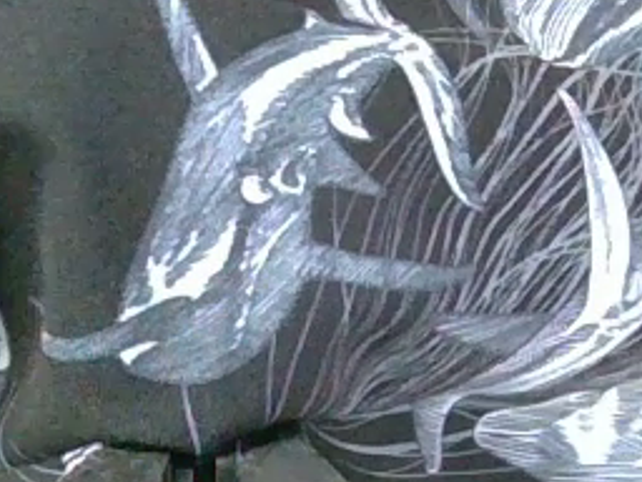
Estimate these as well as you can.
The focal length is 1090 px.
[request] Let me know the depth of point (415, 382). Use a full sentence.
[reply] From the viewpoint of this photo, point (415, 382) is 0.121 m away.
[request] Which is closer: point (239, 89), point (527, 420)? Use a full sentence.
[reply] For point (239, 89) versus point (527, 420), closer to the camera is point (239, 89).
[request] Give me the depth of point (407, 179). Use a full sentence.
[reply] Point (407, 179) sits 0.120 m from the camera.
